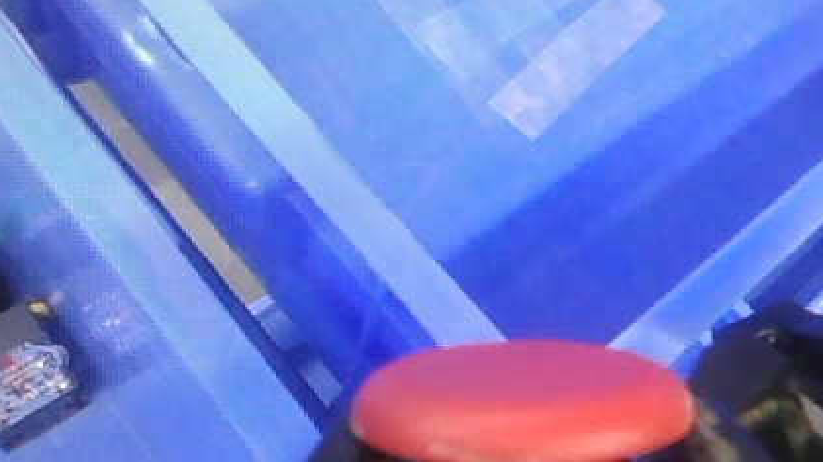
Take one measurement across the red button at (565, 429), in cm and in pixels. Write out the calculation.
Real span: about 3.2 cm
Edge pixels: (353, 429), (688, 429)
Apparent span = 688 - 353 = 335 px
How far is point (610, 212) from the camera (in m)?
0.486
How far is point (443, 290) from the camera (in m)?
0.255
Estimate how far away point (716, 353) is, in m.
0.181
